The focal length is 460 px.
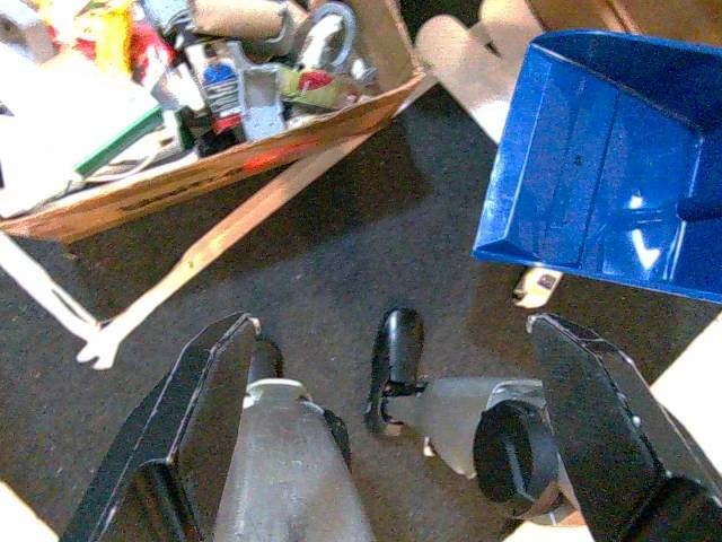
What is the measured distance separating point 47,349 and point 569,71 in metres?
0.750

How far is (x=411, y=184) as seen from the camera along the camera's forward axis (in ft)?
2.331

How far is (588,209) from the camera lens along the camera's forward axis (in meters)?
0.559

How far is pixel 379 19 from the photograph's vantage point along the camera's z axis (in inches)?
22.08

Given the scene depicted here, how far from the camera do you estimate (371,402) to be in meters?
0.680

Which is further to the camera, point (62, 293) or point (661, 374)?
point (661, 374)

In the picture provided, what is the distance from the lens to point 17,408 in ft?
1.955

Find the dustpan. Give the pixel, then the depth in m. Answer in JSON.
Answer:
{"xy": [609, 171], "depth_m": 0.563}

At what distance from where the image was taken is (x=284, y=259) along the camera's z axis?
667mm

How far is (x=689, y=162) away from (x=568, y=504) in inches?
19.41

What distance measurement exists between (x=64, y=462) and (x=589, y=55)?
83.5 cm

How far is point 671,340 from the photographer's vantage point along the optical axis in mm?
814

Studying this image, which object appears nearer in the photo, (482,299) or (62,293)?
(62,293)

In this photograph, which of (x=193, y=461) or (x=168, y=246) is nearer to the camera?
(x=193, y=461)

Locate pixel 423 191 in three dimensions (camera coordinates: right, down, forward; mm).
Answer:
(90, -126, 715)

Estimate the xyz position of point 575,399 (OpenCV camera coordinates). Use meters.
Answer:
(0.041, 0.025, 0.090)

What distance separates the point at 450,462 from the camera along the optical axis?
0.423 m

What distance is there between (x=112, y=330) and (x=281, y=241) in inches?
10.19
